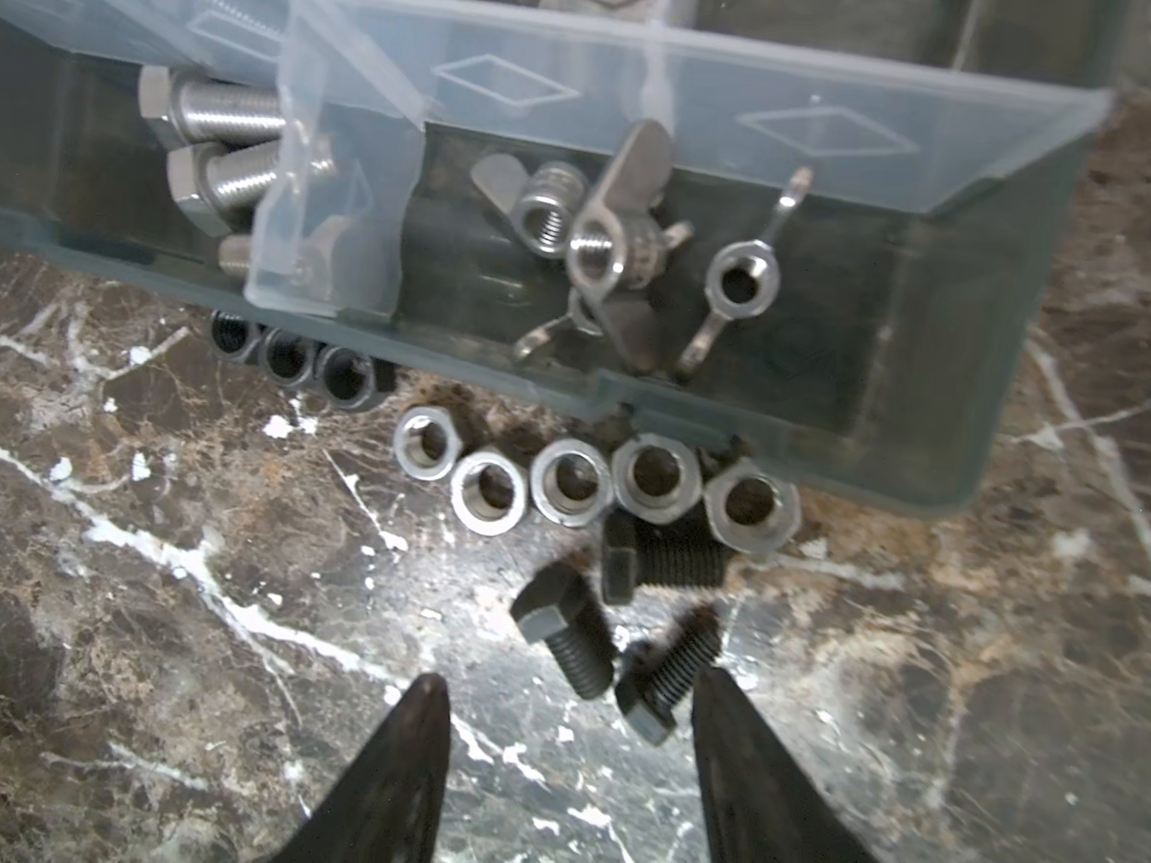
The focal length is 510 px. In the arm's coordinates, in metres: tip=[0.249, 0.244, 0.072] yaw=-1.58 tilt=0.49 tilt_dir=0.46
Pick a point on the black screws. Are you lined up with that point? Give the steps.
Black screws: pixel (567, 640)
Spot straight below the gripper: (603, 608)
Error right in the image ~ -0.011 m
Error up in the image ~ -0.012 m
Image right, in the arm's axes = (cos(yaw), sin(yaw)) = (cos(-1.58), sin(-1.58)) = (-0.009, -1.000)
Image up, in the arm's axes = (-sin(yaw), cos(yaw)) = (1.000, -0.009)
Move = error right * image right + error up * image up = -0.011 * (-0.009, -1.000) + (-0.012) * (1.000, -0.009) = (-0.012, 0.011) m
Target = tip + move = (0.249, 0.244) + (-0.012, 0.011) = (0.237, 0.255) m
Length of the move = sqrt((-0.012)**2 + 0.011**2) = 0.016 m
Lined up (within 0.02 m)? 0.016 < 0.02, so yes
